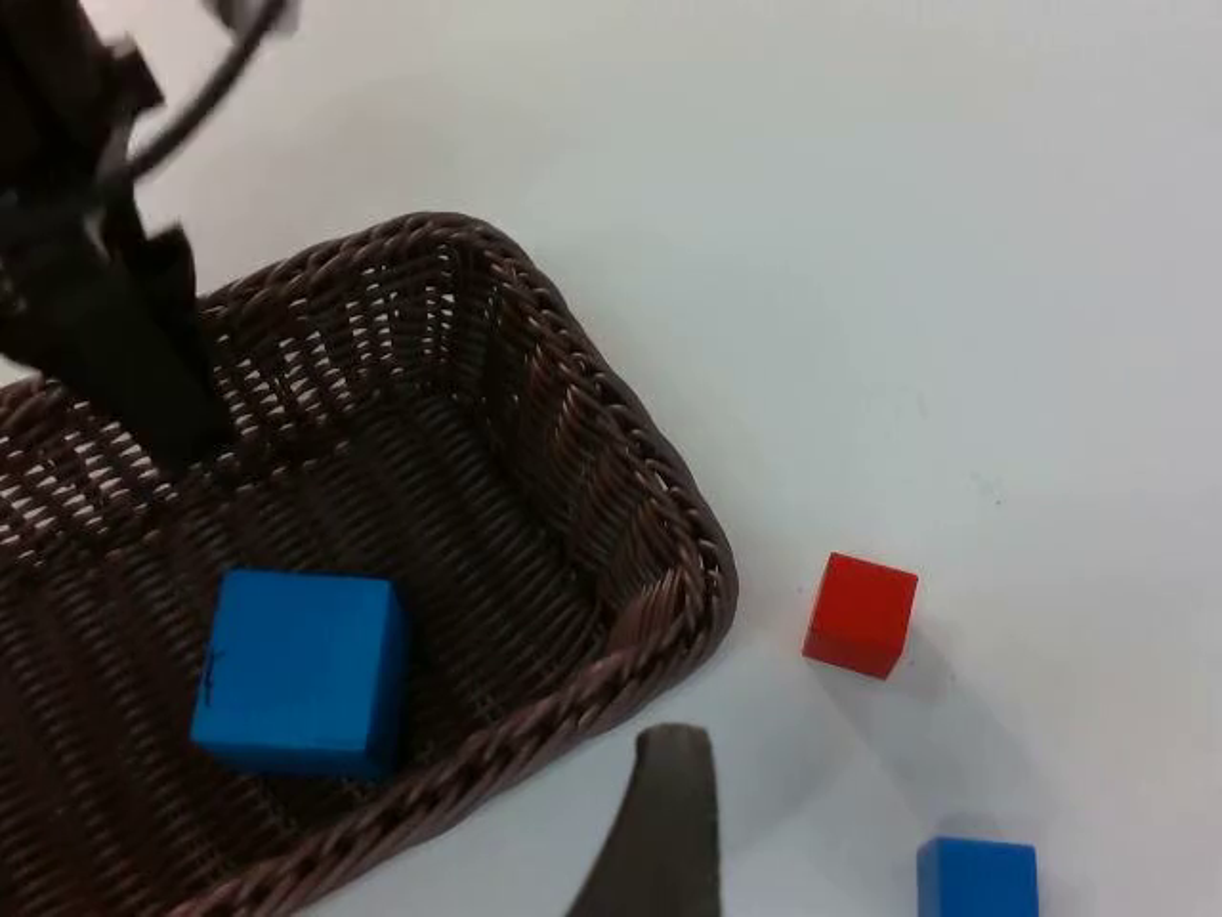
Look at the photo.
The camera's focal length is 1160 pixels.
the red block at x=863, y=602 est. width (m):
0.028
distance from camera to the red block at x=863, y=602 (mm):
376
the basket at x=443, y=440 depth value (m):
0.427
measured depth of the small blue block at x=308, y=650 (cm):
33.0
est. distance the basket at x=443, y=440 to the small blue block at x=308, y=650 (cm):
11.9
